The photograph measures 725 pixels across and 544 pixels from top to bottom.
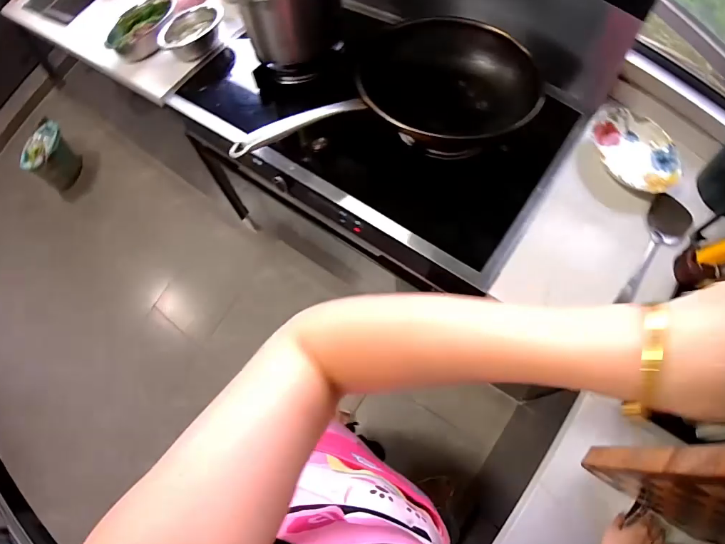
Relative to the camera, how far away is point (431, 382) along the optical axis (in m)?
0.235

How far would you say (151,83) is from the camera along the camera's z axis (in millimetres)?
889

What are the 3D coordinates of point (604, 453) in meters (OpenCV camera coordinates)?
(0.312, 0.242, 0.479)

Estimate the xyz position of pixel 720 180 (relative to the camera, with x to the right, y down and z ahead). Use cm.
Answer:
(66.6, -19.1, 61.5)

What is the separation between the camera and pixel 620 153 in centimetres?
74.0

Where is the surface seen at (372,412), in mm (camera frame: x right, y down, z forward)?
(20, 420, 1278)

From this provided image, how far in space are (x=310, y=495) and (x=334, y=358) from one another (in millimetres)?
243

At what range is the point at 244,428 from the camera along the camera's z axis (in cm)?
20.2

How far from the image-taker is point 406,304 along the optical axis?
0.842 ft

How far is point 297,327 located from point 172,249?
5.064 feet

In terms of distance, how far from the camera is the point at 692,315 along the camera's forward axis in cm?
15.7

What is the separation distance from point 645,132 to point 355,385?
0.838 meters

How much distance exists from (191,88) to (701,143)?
1.280m

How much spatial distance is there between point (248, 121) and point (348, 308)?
26.23 inches

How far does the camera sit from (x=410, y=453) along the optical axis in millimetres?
1236

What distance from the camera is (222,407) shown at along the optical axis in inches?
8.86

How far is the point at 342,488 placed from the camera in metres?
0.448

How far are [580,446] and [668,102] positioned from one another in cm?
75.1
